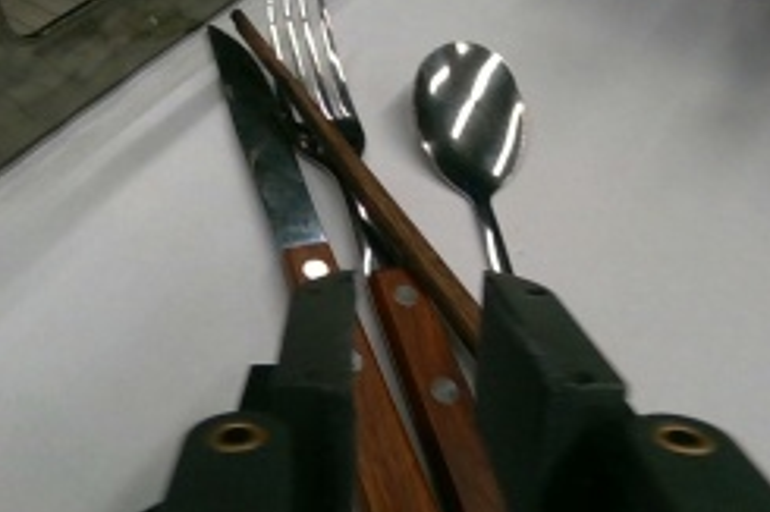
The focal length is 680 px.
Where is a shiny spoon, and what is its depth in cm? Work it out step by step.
Position in the image: (469, 105)
Opposite edges: (429, 157), (517, 157)
Size in pixels = 517 - 429 = 88 px
Actual size: about 2.7 cm
Depth = focal length * actual size / size in pixels = 680 * 2.7 / 88 = 20.9 cm
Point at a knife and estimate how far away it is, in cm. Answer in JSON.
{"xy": [281, 199], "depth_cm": 18.7}
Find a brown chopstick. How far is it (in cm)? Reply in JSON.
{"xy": [353, 177], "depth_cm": 19.0}
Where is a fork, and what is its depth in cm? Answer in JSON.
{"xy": [312, 58], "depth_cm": 23.4}
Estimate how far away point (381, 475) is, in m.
0.137
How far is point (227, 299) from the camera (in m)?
0.171
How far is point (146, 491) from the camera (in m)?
0.140
